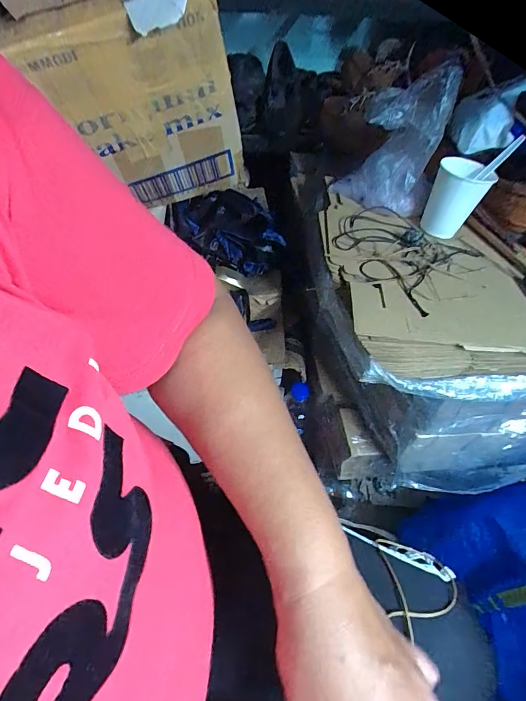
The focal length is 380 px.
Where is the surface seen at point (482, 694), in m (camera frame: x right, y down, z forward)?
(0.288, 0.451, 0.503)

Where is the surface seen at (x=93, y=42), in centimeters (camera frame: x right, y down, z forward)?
(-13.7, -24.9, 31.1)

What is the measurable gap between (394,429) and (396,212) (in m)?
0.310

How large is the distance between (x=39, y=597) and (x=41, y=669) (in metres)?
0.022

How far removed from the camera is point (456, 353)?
0.428m

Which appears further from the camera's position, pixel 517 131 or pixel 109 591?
pixel 517 131

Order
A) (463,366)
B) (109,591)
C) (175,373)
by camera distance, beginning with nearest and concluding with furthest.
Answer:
(109,591), (175,373), (463,366)

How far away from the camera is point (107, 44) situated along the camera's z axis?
0.312 meters

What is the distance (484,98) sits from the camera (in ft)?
1.844

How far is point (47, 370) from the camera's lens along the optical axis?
5.67 inches

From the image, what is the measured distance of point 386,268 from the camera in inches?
19.09

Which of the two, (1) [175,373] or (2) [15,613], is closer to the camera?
(2) [15,613]

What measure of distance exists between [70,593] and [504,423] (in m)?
0.510

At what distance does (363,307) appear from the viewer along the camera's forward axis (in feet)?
1.482

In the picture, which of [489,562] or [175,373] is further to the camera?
[489,562]

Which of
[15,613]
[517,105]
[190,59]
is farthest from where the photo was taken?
[517,105]

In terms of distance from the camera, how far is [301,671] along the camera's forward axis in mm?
196

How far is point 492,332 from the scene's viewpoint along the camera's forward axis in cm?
42.4

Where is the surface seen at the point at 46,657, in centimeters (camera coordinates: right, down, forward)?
(-6.6, 9.3, 11.7)

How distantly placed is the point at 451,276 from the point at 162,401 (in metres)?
0.404

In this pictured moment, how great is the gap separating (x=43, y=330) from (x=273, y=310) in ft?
1.516

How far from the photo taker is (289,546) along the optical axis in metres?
0.215

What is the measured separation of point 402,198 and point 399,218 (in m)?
0.026
